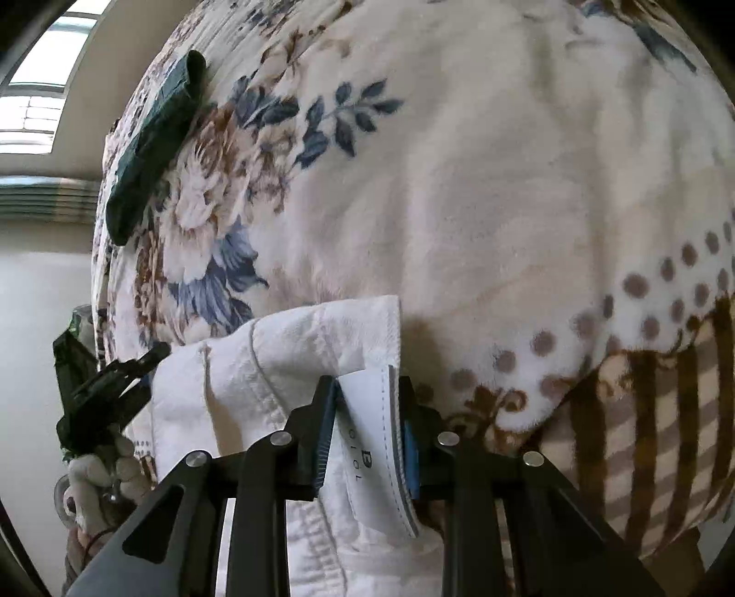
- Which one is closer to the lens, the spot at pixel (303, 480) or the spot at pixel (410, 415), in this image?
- The spot at pixel (303, 480)
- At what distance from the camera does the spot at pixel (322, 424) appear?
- About 84 mm
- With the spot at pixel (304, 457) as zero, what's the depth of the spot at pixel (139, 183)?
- About 190 mm
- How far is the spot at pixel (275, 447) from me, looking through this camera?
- About 69 mm
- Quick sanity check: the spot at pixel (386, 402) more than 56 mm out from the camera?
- Yes
